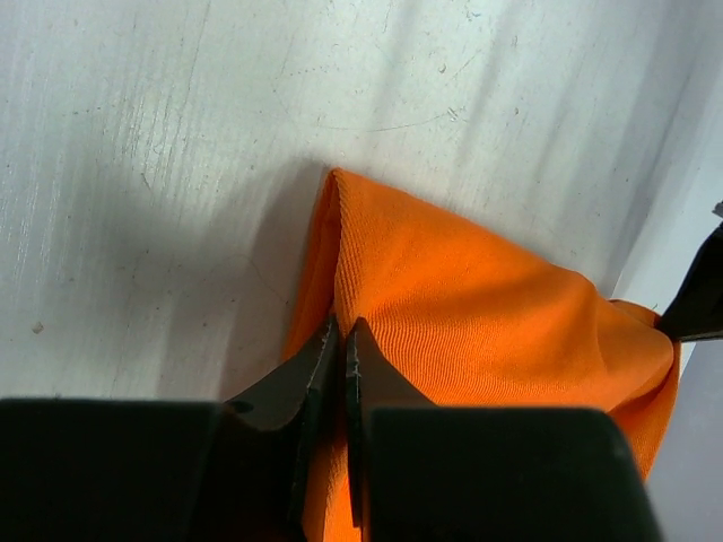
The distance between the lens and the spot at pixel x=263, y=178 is 15.6 cm.
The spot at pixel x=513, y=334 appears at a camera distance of 20.4 cm.
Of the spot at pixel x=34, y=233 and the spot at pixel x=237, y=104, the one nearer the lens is the spot at pixel x=34, y=233.
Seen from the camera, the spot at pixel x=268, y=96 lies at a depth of 14.8 cm.
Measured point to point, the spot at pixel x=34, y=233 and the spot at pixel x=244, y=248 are 6.2 cm apart.
